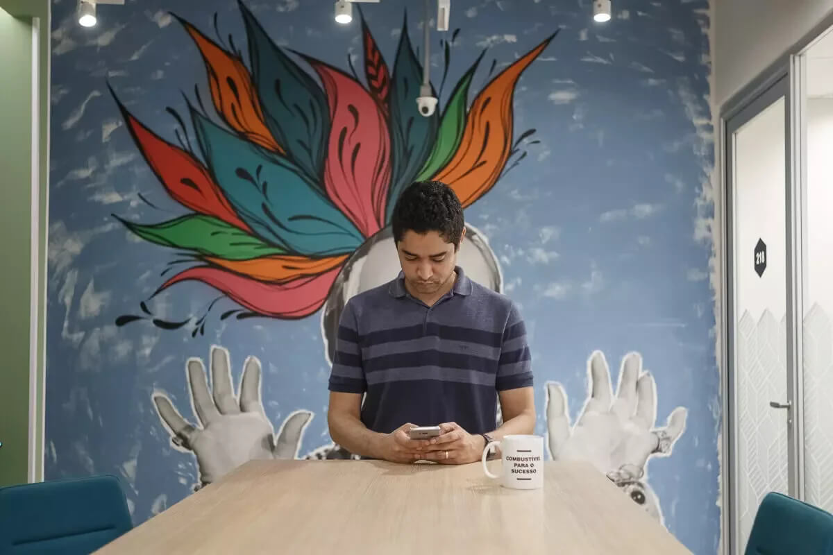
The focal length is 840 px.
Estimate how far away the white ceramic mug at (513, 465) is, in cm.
191.7
